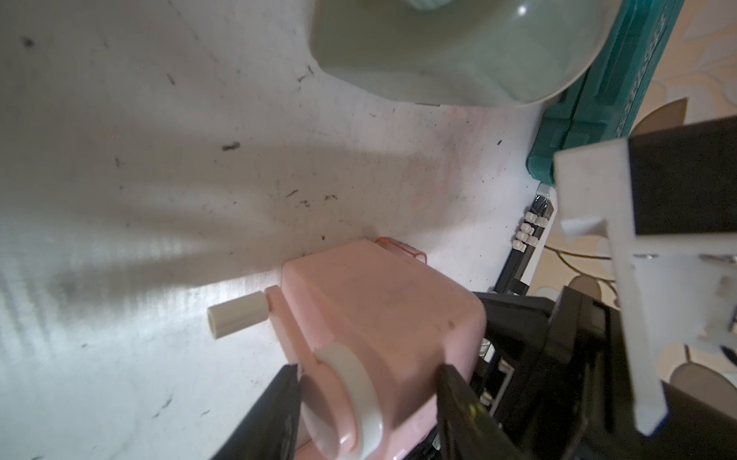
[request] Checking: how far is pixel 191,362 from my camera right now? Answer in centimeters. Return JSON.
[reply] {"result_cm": 11.7}
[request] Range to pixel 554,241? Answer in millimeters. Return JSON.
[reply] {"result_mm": 554}
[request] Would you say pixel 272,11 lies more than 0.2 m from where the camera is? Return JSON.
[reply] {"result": false}
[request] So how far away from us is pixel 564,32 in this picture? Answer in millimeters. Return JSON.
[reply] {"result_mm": 69}
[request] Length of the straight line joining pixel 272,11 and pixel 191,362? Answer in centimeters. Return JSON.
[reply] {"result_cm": 13.2}
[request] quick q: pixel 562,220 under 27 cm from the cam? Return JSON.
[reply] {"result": true}
